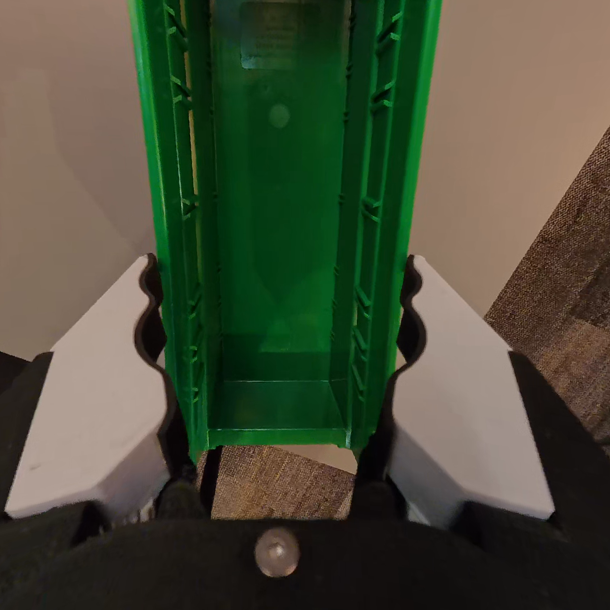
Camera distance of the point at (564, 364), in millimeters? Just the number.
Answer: 1217
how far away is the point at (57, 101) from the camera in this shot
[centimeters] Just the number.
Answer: 27.0
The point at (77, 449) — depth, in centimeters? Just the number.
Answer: 6.4
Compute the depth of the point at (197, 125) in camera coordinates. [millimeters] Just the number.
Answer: 177
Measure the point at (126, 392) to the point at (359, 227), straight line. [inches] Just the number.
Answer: 5.8
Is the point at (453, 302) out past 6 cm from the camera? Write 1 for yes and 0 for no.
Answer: 1
